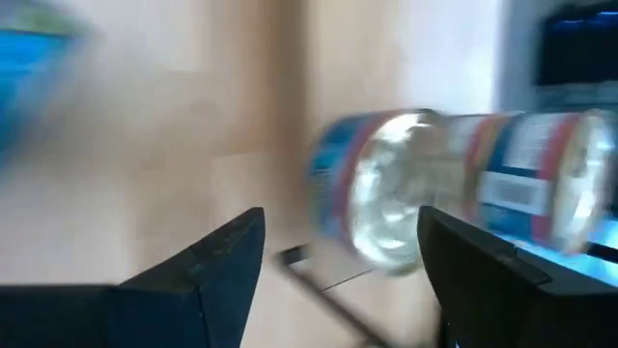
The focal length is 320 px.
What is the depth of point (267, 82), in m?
0.200
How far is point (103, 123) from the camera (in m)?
0.155
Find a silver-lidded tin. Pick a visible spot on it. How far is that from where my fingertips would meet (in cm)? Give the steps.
Where the fingertips would meet: pixel (338, 228), depth ≈ 10.9 cm
Silver-lidded tin: pixel (370, 172), depth ≈ 16.3 cm
Forward = object depth - fingertip depth = 16.3 - 10.9 = 5.4 cm
Right of the fingertips ≈ 2.2 cm
Down from the fingertips ≈ -2.0 cm
Distance = √(forward² + right² + down²) = √(5.4² + 2.2² + (-2.0)²) = 6.2 cm
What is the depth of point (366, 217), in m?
0.167
